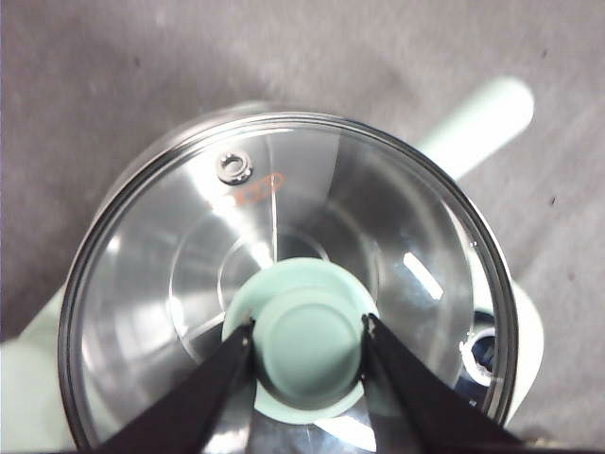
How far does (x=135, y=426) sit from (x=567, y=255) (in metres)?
0.355

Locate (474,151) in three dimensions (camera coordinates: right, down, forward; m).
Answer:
(0.083, -0.038, 0.218)

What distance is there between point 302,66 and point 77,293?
0.817 feet

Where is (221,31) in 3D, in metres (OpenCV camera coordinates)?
(-0.067, -0.149, 0.329)

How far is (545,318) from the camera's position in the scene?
1.093ft

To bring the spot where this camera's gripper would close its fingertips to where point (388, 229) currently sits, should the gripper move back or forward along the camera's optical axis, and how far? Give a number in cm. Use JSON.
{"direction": "forward", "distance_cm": 6.1}

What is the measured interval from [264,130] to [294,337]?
3.36 inches

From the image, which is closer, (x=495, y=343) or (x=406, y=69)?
(x=495, y=343)

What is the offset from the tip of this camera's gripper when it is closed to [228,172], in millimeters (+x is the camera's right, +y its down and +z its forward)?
(-33, -51, 46)

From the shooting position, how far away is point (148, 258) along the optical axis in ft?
0.560

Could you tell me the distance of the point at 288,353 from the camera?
0.345 ft

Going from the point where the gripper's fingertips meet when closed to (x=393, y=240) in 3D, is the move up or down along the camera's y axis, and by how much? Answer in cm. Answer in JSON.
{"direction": "up", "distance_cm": 2.4}

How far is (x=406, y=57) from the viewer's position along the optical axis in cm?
34.5

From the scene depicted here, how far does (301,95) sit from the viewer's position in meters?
0.331

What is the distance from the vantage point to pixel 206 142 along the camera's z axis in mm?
156

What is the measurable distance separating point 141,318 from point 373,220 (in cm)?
10.4

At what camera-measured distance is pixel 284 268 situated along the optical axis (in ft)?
0.405

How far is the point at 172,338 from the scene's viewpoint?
181mm

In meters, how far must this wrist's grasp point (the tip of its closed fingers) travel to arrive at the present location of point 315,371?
0.019

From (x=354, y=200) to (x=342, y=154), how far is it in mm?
22

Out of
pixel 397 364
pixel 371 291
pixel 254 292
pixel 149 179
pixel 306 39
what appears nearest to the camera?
pixel 397 364

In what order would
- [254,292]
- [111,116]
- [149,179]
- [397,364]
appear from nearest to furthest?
[397,364]
[254,292]
[149,179]
[111,116]

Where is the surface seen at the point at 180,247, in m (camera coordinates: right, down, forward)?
(-0.055, 0.008, 0.181)

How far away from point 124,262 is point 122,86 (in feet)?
0.667

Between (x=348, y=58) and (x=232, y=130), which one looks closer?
(x=232, y=130)

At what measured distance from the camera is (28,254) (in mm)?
295
